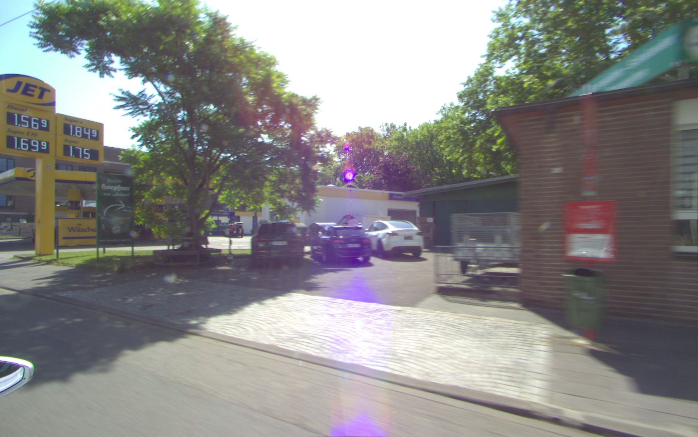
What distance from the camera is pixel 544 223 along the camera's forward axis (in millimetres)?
6199

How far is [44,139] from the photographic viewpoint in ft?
55.1

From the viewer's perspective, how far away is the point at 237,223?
1934 inches

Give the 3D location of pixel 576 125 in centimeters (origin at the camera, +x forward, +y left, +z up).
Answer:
(598, -380, 160)

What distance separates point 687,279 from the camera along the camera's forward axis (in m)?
5.24

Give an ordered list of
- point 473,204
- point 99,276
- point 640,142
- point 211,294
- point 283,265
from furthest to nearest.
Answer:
1. point 473,204
2. point 283,265
3. point 99,276
4. point 211,294
5. point 640,142

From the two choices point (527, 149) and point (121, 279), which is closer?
point (527, 149)

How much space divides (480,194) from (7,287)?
19.8 meters

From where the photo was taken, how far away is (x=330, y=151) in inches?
659

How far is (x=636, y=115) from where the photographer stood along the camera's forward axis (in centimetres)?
559

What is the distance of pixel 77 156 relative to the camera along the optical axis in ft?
58.6

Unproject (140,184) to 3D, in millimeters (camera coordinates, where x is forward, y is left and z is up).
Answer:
(15212, 8883, 1687)

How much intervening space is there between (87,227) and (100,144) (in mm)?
5039

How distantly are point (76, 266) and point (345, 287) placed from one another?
418 inches

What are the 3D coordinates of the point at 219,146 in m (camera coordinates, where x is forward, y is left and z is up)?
(10.42, 3.81, 2.20)

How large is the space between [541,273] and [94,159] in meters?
21.0

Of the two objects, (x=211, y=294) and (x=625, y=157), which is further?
(x=211, y=294)

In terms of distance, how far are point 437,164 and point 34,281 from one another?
132 feet

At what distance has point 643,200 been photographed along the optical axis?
5534 millimetres

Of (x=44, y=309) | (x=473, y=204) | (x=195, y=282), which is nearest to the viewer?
(x=44, y=309)

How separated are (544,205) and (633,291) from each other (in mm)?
1792

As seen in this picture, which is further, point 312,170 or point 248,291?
point 312,170

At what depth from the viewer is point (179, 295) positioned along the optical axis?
7.91 meters
